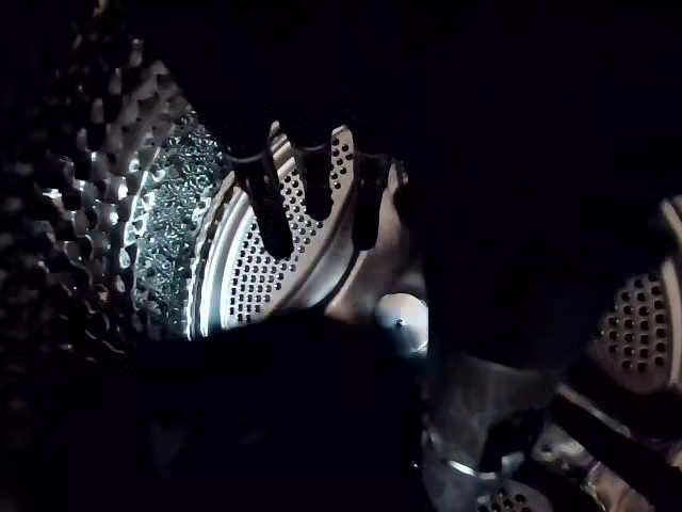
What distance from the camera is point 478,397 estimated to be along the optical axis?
72 millimetres

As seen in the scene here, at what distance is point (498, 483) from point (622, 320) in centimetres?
26.8

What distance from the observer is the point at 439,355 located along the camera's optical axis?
0.073m

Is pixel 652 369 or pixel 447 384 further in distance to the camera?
pixel 652 369

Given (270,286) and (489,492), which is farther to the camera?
(270,286)

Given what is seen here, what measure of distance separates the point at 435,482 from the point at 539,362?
0.180ft

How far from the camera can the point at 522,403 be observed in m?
0.070

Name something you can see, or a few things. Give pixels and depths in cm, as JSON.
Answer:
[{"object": "washing machine drum", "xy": [252, 289], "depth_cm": 42.6}]

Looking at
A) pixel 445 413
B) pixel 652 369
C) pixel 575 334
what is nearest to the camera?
pixel 575 334

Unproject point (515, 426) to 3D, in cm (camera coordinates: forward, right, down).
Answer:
(7.6, 3.9, 3.7)

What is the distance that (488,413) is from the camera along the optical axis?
74mm

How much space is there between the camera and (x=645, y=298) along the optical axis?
274mm

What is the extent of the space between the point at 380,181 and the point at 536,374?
100 millimetres

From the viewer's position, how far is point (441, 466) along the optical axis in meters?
0.088

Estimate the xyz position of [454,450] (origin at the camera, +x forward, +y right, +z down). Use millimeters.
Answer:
(84, 27, 48)

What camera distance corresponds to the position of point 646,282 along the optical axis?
27.4 cm

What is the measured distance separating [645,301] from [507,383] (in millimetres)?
301

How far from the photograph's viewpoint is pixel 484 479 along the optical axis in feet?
0.294
